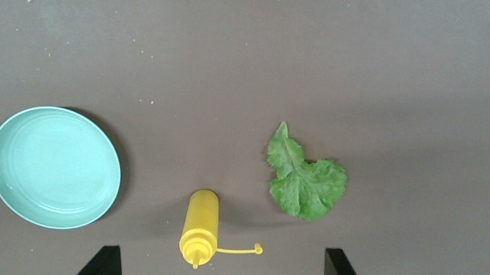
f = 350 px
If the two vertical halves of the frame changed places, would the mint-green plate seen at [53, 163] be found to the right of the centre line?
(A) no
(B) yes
B
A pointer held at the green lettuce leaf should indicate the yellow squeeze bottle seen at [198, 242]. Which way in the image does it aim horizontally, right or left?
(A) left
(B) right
A
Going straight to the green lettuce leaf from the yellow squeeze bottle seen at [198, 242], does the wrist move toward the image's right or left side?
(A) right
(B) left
A
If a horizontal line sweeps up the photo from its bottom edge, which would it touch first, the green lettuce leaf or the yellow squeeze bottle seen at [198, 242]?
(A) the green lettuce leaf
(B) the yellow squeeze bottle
B
